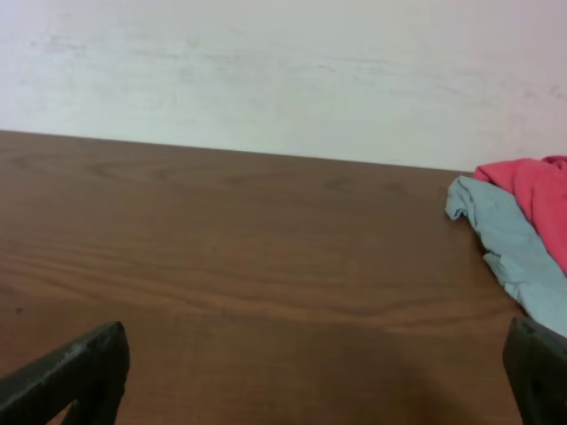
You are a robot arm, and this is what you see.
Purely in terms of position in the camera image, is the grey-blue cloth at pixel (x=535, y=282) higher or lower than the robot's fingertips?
higher
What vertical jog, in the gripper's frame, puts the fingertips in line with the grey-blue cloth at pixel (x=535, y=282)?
14.2 centimetres down
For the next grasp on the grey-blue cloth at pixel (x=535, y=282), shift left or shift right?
right
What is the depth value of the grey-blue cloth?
36.3 centimetres
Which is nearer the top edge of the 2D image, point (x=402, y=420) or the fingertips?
the fingertips
